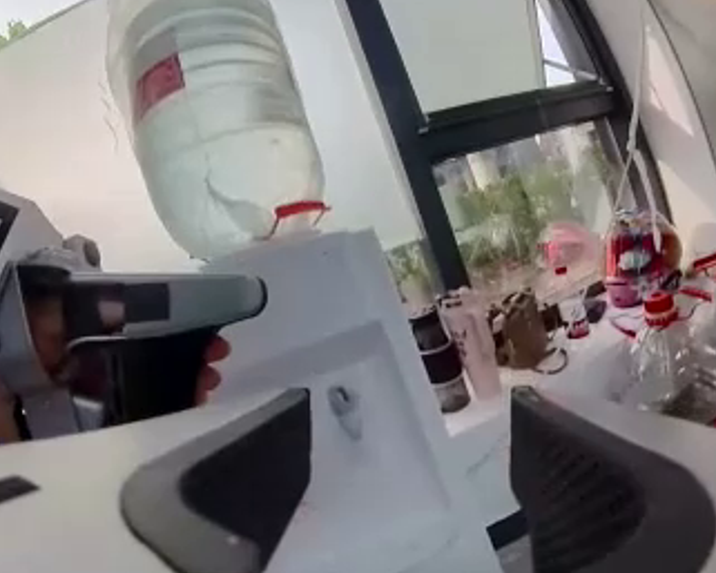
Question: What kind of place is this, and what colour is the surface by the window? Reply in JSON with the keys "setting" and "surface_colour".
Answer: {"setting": "indoors, beside a window", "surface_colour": "white"}

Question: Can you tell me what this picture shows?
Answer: A gripper with two dark fingers faces a white water dispenser topped with a large clear water bottle, next to a window ledge holding bottles and other items, while a hand holds another dark device on the left.

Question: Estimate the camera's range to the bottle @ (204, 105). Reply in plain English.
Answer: Approximately 350 mm.

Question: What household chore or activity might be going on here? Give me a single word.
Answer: Unclear

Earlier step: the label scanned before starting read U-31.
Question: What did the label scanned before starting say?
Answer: The label read U-31.

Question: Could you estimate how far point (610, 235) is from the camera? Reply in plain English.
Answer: Its depth is about 878 mm.

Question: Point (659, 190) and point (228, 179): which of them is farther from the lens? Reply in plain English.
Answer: Point (659, 190), it's more distant.

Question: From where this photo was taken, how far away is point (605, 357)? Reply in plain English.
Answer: 706 mm.

